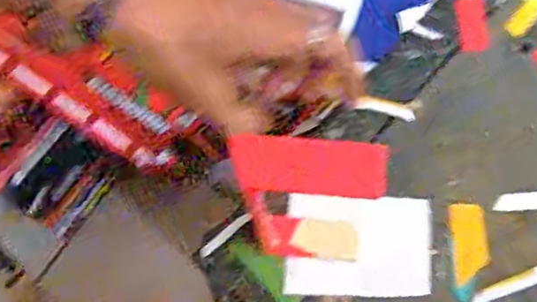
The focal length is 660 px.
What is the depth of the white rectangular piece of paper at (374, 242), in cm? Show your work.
Edge pixels: (284, 260), (431, 260)
Real size ≈ 8.7 cm
Size in the image = 431 − 284 = 147 px
Distance = focal length × real size / size in the image = 660 × 8.7 / 147 = 39.1 cm
